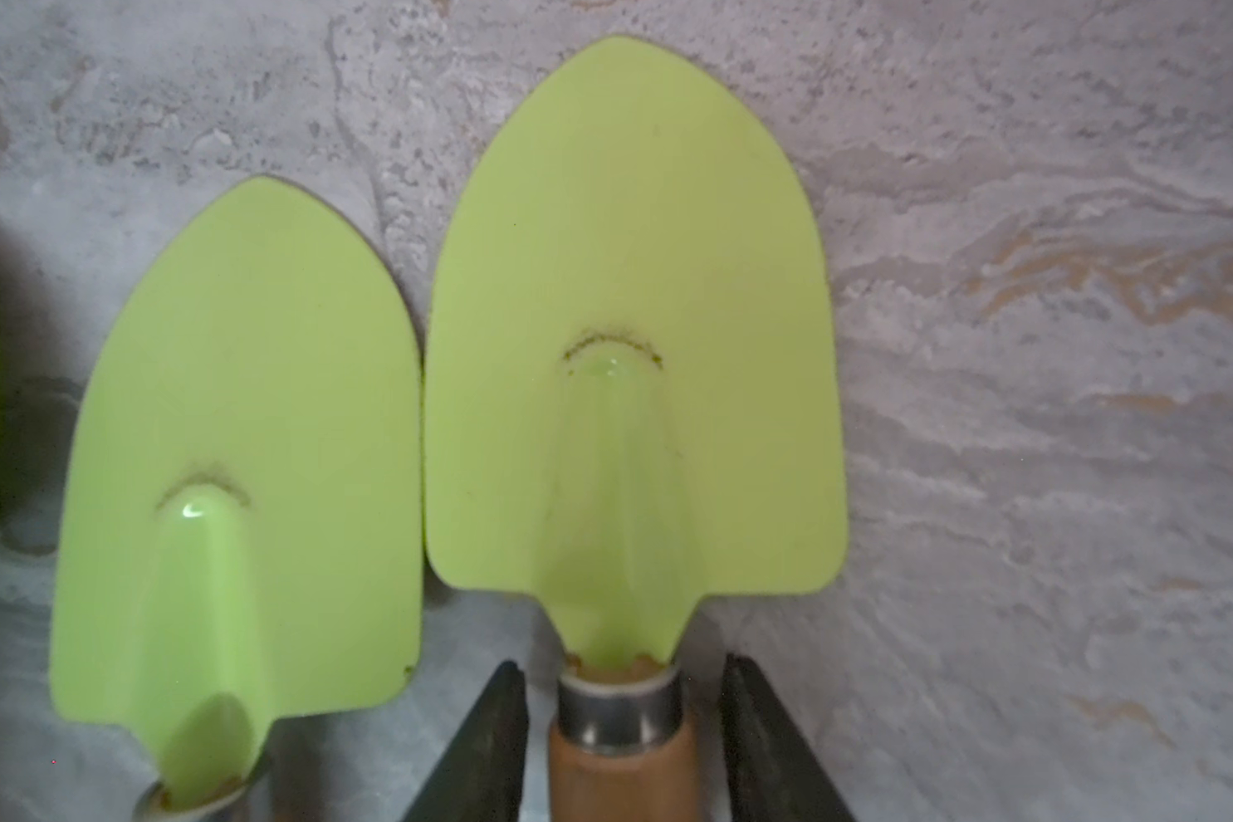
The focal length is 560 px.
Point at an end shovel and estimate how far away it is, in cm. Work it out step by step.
Location: (633, 334)
Opposite edges: (426, 465), (841, 453)
Span in pixels = sqrt((841 - 426)^2 + (465 - 453)^2) = 415 px
Actual span ≈ 7.0 cm
Distance = focal length * actual span / span in pixels = 560 * 7.0 / 415 = 9.4 cm
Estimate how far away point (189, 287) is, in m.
0.106
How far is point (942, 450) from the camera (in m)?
0.095
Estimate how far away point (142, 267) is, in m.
0.118
